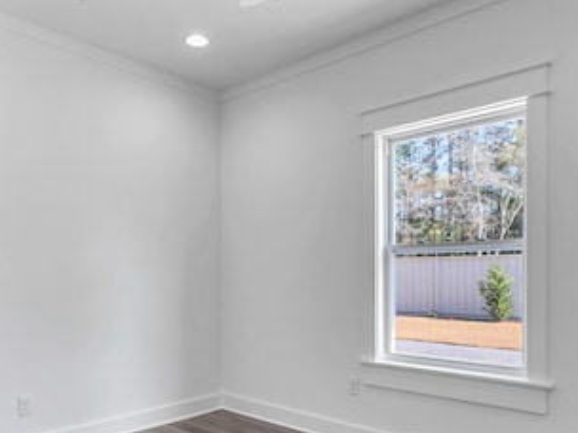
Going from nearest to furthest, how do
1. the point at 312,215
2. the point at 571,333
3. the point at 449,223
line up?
the point at 571,333 → the point at 449,223 → the point at 312,215

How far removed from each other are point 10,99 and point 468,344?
10.4 feet

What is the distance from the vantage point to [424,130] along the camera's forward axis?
3.37 m

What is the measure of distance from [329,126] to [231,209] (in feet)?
3.83

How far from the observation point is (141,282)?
379 centimetres

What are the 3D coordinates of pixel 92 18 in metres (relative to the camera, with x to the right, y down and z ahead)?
(-1.25, -1.24, 3.26)

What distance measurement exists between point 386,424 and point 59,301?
7.50ft

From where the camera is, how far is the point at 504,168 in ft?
9.96

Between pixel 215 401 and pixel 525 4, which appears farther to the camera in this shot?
pixel 215 401

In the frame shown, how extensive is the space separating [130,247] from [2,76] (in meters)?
1.39

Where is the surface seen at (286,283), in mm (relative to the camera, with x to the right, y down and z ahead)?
(-35, 533, 3928)

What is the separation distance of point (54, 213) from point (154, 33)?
1.38m

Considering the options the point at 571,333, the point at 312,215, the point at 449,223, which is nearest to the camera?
the point at 571,333

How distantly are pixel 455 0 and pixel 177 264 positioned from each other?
2.65 metres

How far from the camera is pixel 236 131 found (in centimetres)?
442

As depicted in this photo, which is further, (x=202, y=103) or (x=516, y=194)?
(x=202, y=103)

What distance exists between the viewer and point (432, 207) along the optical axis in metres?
3.33

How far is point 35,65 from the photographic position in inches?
130

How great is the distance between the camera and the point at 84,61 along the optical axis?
3.57 meters

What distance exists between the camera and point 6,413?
2945 mm

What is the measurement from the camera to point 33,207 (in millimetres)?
3201

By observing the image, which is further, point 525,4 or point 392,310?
point 392,310

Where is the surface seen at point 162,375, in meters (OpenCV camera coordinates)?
(-1.00, 1.25, 3.86)
